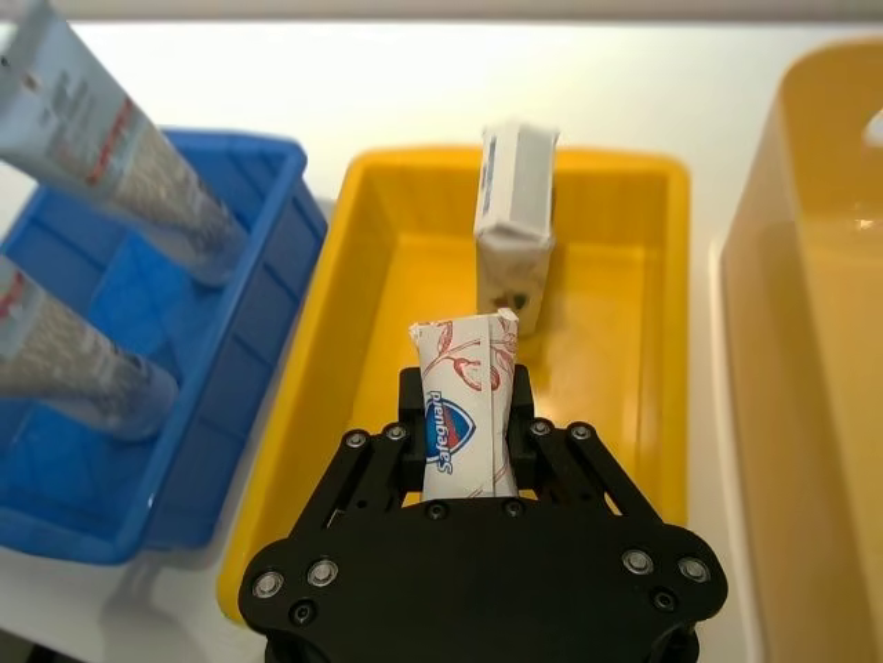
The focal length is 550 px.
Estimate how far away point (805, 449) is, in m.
0.184
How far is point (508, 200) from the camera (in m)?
0.228
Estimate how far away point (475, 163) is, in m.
0.292
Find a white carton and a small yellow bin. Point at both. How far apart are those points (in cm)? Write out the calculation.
White carton: at (465, 408), depth ≈ 15.6 cm
Small yellow bin: at (345, 359), depth ≈ 30.2 cm
Difference across the image ≈ 6.1 cm
Depth difference = 30.2 - 15.6 = 14.6 cm
Distance = √(difference across the image² + depth difference²) = √(6.1² + 14.6²) = 15.8 cm
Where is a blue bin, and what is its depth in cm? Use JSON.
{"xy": [83, 497], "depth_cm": 32.5}
